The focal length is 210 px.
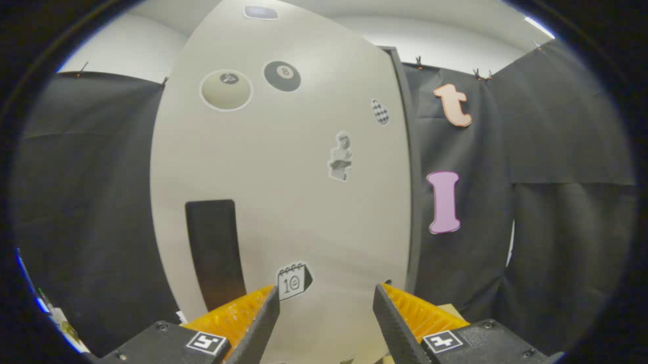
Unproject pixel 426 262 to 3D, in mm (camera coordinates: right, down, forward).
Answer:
(457, 390, 782)

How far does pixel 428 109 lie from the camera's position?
2.713 ft

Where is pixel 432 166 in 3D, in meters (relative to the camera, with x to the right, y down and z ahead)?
(0.456, -0.086, 0.812)

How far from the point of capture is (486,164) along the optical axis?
752 millimetres

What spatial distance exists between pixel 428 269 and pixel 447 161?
0.552 metres

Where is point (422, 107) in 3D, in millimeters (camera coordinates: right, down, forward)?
(447, -406, 832)

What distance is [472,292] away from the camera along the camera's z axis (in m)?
0.703

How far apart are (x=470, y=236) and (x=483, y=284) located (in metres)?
0.330

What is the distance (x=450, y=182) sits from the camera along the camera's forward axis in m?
0.790

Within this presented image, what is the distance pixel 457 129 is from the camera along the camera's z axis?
796mm

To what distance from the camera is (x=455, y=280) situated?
0.740 m

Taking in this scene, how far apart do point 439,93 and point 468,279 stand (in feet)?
3.384

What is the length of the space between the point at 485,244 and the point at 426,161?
533mm

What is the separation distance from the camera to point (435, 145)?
2.668 feet

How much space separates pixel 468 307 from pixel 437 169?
842 millimetres

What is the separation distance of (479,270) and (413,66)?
119.7 cm

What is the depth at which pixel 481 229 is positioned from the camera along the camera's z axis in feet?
2.413

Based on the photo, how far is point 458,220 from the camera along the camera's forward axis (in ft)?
2.521
